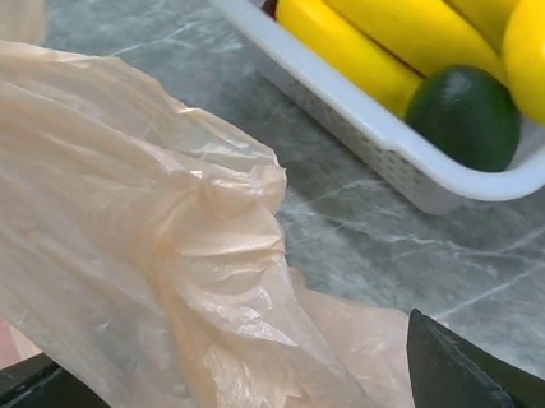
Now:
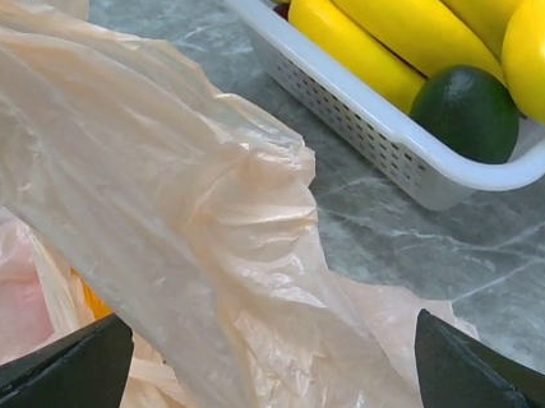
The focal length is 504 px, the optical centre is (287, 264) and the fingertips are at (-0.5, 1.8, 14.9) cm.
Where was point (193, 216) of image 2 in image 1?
[154, 245]
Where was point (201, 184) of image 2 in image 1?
[157, 213]
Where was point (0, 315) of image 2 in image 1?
out of view
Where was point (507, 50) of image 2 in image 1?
[507, 48]
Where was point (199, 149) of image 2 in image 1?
[150, 178]
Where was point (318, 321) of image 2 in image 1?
[290, 359]
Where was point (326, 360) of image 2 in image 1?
[301, 399]
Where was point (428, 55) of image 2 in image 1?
[425, 53]
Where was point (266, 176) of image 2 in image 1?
[225, 203]
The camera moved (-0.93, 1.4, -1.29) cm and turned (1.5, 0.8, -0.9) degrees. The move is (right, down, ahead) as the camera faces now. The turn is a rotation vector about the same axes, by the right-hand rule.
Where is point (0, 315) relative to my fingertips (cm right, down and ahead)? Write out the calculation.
Same point in image 1: out of view, so can't triangulate
Estimated depth ≈ 23.4 cm
Right of the camera ≈ -13.5 cm
Down from the camera ≈ 2.4 cm
From the fingertips = (right, down, depth) - fingertips = (-13.5, 2.4, 23.4) - (-0.5, 1.8, 14.9) = (-13.0, 0.6, 8.5) cm
Between the fingers? no
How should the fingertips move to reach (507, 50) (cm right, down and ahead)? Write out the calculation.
Same point in image 1: (507, 48)
Lens distortion: small
Without the rotation = (507, 48) rotated by (-1.5, -0.8, 0.9) degrees = (500, 68)
Shift in y = 68 - 50 = 18 px
Pixels from centre = 68 - 264 = -196 px
Depth = (focal length · move down - pixels from centre · move ahead) / shift = (504 · 1.4 - (-196) · (-1.29)) / 18 = (705.6 - 252.84) / 18 = 452.76 / 18 = 25.2 cm
Right of the camera = (x - centre x) · depth / focal length = (507 - 287) · 25.2 / 504 = 11.0 cm
Down from the camera = (y - centre y) · depth / focal length = (50 - 264) · 25.2 / 504 = -10.7 cm
From the fingertips = (right, down, depth) - fingertips = (11.0, -10.7, 25.2) - (-0.5, 1.8, 14.9) = (11.5, -12.5, 10.3) cm
Between the fingers? no
